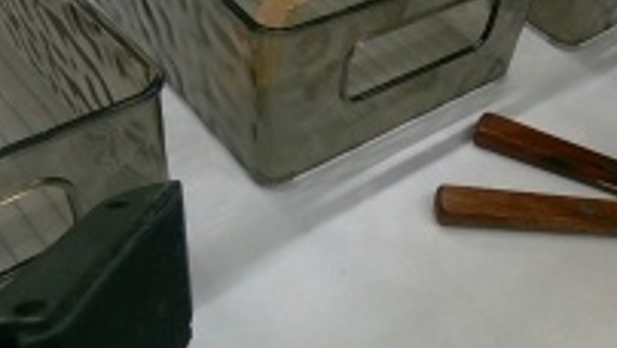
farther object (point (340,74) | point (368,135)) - Point (368,135).
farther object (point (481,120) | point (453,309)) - Point (481,120).
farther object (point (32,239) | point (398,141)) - Point (398,141).
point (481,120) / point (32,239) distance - 187mm.
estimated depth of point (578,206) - 258mm.
